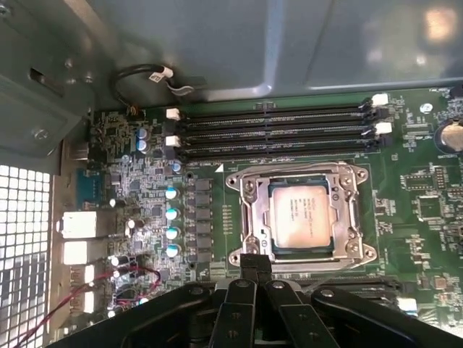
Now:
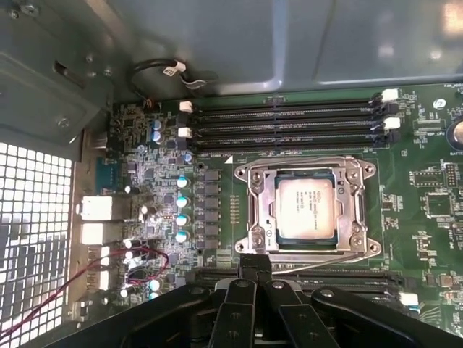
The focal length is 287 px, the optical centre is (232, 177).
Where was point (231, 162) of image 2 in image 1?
[221, 170]
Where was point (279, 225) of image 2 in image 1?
[274, 234]
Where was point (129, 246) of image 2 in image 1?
[115, 264]
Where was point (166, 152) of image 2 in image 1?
[152, 162]
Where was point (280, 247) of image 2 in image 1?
[276, 257]
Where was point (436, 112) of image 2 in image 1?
[423, 116]
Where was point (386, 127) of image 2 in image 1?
[377, 132]
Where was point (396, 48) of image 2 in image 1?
[384, 52]
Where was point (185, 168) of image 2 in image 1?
[173, 178]
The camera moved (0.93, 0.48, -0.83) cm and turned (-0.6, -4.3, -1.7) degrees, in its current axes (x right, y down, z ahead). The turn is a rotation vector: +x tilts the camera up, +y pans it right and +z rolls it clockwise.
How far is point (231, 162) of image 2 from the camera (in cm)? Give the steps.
In image 1: (221, 170)
Lens distortion: small
Without the rotation = (221, 170) rotated by (0.6, 4.3, 1.7) degrees = (243, 167)
Disparity in x = 243 − 231 = 12 px
Pixels from centre = 243 − 232 = 11 px
Depth = (focal length × move right − pixels from centre × move ahead) / disparity = (287 × 0.93 − 11 × (-0.83)) / 12 = (266.91 − (-9.13)) / 12 = 276.04 / 12 = 23.0 cm
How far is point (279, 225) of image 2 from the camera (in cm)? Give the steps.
In image 1: (274, 234)
Lens distortion: small
Without the rotation = (274, 234) rotated by (0.6, 4.3, 1.7) degrees = (294, 233)
Disparity in x = 294 − 279 = 15 px
Pixels from centre = 294 − 232 = 62 px
Depth = (focal length × move right − pixels from centre × move ahead) / disparity = (287 × 0.93 − 62 × (-0.83)) / 15 = (266.91 − (-51.46)) / 15 = 318.37 / 15 = 21.2 cm
